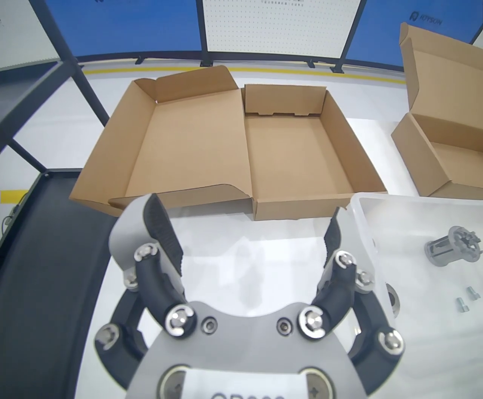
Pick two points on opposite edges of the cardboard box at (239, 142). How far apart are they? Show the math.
Actual size ≈ 45.9 cm
Endpoints: (99, 138), (361, 146)
Size in pixels = sqrt((361 - 99)^2 + (146 - 138)^2) = 262 px
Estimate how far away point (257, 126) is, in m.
0.437
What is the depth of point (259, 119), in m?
0.452
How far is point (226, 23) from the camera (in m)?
1.388
